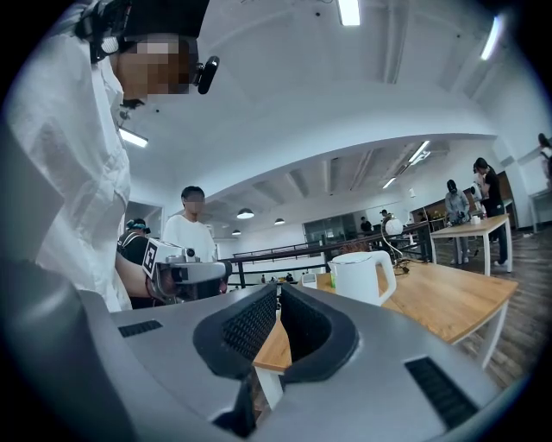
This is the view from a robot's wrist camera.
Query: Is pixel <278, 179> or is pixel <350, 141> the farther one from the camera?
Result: Pixel <278, 179>.
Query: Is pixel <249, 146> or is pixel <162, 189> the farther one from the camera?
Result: Pixel <162, 189>.
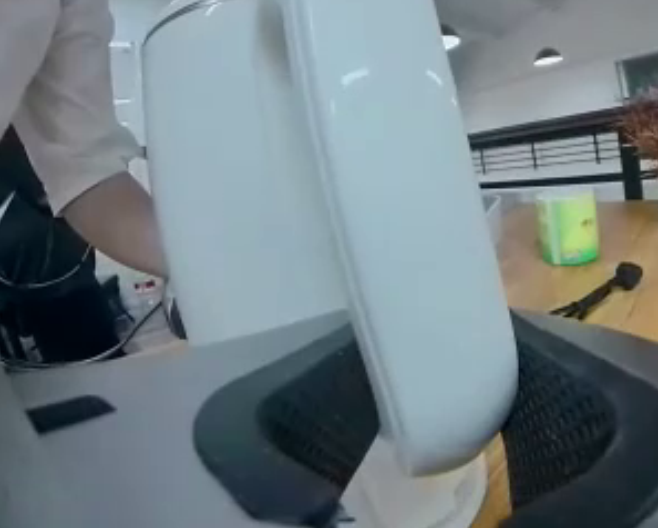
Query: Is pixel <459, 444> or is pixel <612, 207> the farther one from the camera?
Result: Pixel <612, 207>.
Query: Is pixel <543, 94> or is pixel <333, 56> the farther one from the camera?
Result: Pixel <543, 94>.
